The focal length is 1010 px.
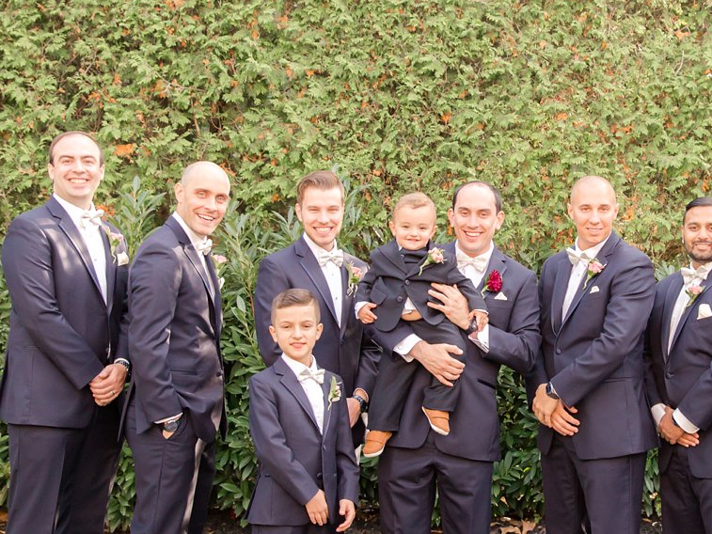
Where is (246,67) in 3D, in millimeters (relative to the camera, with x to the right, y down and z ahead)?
(-829, -1553, 8114)

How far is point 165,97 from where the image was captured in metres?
8.43

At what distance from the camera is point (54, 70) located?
8491 millimetres

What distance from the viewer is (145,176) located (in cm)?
830

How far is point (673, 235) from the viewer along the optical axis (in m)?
7.78

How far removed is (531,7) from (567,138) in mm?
1076

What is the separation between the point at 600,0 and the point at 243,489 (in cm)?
459

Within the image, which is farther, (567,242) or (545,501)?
(567,242)

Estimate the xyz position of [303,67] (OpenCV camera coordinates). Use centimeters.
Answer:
(-40, -157, 814)

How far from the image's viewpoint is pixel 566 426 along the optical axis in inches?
187

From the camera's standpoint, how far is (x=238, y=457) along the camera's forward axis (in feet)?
23.0

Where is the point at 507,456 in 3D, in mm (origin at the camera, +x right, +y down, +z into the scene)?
(1055, 1325, 6931)

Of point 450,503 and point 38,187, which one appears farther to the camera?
point 38,187

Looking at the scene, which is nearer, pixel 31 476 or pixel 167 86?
pixel 31 476

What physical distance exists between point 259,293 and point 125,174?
3.60 m

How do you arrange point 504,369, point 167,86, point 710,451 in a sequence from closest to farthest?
point 710,451 < point 504,369 < point 167,86

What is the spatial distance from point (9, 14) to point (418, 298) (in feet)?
16.7

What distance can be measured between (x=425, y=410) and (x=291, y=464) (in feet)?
2.27

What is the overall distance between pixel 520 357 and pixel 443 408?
0.46 m

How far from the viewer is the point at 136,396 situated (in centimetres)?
492

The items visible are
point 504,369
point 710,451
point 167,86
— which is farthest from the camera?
point 167,86

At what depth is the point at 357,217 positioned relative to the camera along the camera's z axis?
7.91 m

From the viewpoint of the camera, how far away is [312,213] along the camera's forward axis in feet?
16.7
